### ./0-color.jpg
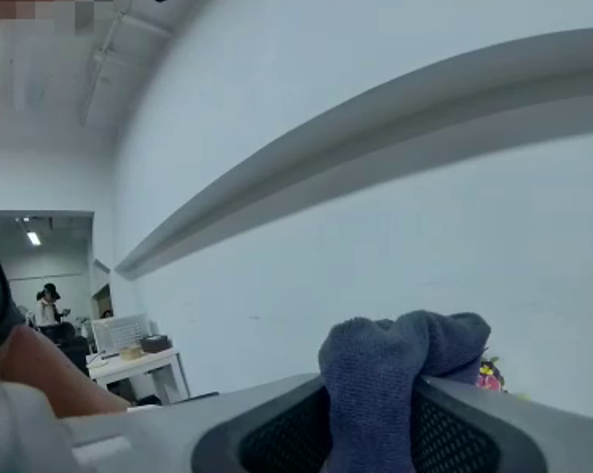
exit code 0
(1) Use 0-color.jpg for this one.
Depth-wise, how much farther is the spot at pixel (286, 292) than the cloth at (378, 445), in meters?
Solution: 0.752 meters.
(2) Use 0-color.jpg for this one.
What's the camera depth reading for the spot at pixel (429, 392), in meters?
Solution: Approximately 0.069 meters.
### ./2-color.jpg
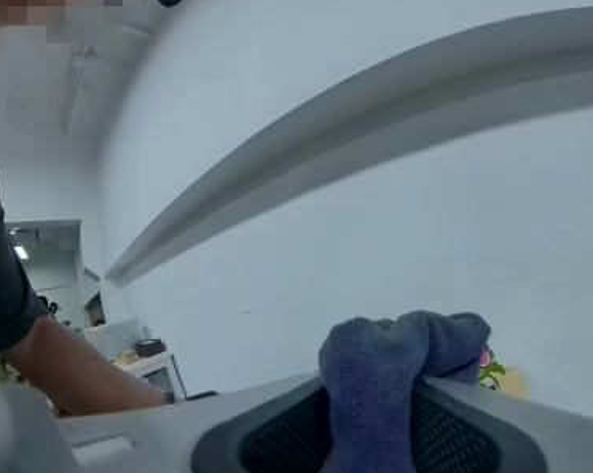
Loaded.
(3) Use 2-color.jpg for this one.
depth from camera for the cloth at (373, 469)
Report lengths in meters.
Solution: Looks like 0.073 meters.
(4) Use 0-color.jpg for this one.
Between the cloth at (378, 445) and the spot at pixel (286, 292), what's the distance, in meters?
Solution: roughly 0.762 meters
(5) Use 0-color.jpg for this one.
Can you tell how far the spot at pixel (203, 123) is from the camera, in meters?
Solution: Somewhere near 0.935 meters.
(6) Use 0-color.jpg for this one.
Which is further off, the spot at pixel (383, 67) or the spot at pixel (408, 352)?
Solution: The spot at pixel (383, 67) is more distant.
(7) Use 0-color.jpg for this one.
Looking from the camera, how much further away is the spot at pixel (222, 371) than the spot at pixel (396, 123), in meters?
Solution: 0.605 meters.
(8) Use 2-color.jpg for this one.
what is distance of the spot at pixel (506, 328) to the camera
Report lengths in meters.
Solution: Around 0.379 meters.
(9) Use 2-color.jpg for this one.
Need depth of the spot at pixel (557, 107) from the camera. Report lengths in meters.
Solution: 0.297 meters.
